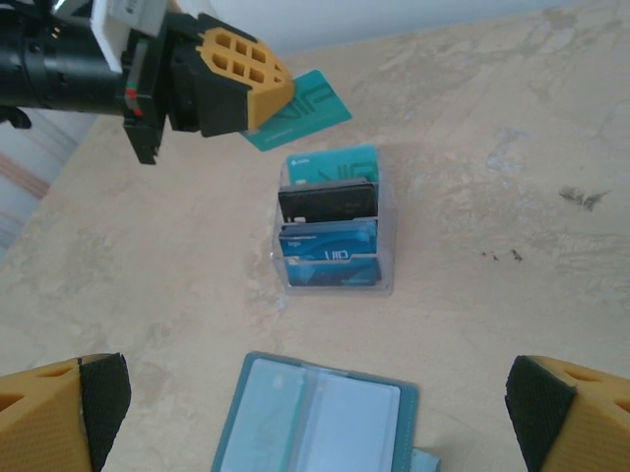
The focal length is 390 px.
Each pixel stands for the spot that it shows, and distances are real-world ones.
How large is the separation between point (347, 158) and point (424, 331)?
16.7 centimetres

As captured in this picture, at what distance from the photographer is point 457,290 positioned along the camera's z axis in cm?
32.6

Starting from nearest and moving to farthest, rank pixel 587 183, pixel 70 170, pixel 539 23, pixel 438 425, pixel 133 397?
1. pixel 438 425
2. pixel 587 183
3. pixel 133 397
4. pixel 539 23
5. pixel 70 170

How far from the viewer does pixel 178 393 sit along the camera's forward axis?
0.377 m

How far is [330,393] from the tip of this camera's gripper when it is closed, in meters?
0.243

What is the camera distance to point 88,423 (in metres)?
0.081

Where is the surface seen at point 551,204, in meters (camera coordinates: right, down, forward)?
(0.207, -0.026, 0.333)

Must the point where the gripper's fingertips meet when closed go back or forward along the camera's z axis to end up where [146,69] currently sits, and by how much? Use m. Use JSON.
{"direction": "forward", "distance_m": 0.119}

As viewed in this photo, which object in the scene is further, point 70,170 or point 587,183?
point 70,170

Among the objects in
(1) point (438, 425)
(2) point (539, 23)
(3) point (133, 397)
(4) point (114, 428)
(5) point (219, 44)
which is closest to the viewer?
(4) point (114, 428)

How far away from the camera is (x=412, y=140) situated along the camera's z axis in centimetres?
42.8

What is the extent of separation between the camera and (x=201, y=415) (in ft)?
1.170

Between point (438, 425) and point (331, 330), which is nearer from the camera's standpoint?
point (438, 425)

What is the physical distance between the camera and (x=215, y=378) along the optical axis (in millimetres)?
371

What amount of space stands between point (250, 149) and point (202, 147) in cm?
9.2

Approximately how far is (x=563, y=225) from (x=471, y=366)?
14.1 cm

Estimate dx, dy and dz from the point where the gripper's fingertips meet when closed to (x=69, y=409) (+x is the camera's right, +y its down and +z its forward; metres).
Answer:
(-0.048, 0.000, -0.019)

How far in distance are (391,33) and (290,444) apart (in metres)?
0.580

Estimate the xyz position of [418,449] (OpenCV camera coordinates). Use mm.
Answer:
(77, 157, 278)

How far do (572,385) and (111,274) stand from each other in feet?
1.750

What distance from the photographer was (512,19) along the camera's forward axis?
464 mm

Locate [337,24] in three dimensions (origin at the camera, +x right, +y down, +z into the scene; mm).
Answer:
(39, -336, 618)

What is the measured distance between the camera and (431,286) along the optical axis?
336mm

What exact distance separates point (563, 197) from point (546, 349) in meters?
0.135

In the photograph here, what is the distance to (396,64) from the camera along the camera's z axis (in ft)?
1.647

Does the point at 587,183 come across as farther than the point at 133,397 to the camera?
No

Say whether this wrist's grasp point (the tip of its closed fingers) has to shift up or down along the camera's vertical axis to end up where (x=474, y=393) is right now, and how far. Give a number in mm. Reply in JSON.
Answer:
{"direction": "down", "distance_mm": 84}
